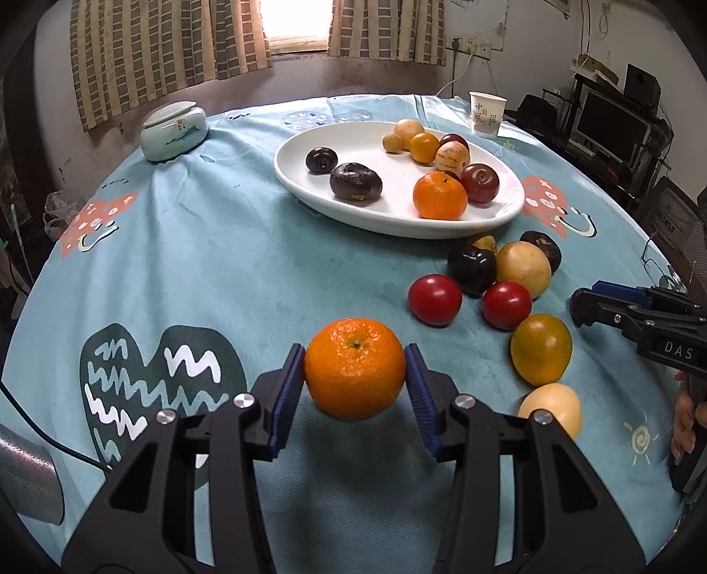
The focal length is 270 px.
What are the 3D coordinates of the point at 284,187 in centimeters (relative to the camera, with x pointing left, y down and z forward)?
(7.0, -9.4, 26.0)

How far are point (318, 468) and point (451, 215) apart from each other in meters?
0.192

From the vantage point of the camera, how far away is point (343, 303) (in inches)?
6.68

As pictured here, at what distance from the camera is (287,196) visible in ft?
0.814

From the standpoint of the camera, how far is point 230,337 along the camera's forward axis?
14.9 centimetres

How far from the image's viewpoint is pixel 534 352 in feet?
0.386

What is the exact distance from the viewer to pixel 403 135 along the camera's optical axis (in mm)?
310

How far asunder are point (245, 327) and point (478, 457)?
0.465 feet

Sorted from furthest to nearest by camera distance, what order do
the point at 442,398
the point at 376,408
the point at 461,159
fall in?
the point at 461,159 → the point at 376,408 → the point at 442,398

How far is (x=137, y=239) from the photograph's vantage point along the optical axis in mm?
210

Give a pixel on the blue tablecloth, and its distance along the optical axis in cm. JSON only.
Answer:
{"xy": [221, 273], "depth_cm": 18.3}

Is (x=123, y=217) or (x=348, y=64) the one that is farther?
(x=348, y=64)

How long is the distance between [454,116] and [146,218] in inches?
23.33

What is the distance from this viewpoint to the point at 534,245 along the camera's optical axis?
0.170 m

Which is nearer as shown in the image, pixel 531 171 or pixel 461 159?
pixel 461 159

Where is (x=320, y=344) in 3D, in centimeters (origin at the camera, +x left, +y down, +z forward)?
(1.3, 2.7, 10.9)

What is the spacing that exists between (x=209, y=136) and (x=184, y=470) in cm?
53.7

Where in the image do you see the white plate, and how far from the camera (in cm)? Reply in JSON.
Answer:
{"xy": [375, 216], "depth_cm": 16.8}

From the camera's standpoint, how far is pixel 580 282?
18.2 cm

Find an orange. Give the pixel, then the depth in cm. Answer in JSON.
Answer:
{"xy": [355, 368], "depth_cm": 9.9}
